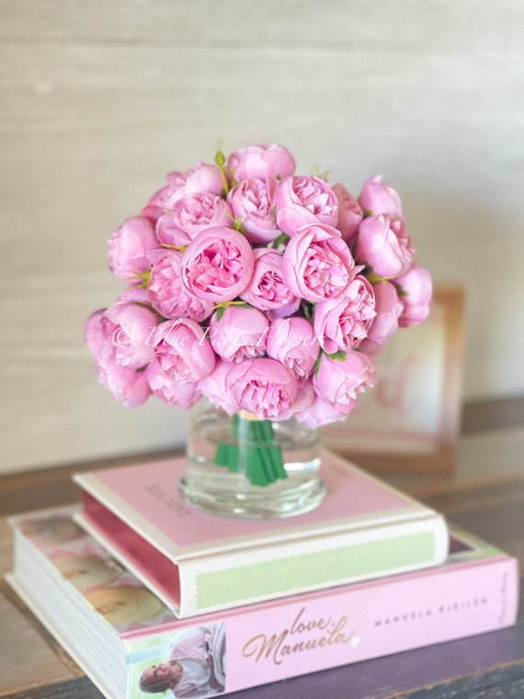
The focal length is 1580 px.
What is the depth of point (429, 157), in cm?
147.9
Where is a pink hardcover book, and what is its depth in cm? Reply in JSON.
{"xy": [257, 546], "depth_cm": 100.7}
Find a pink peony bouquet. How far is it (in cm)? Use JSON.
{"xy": [256, 292], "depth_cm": 95.6}
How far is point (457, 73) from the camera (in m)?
1.47
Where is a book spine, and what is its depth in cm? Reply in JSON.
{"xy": [339, 624], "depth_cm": 101.9}
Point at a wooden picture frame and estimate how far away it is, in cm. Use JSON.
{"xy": [412, 396], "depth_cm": 140.9}
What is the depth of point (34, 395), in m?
1.37
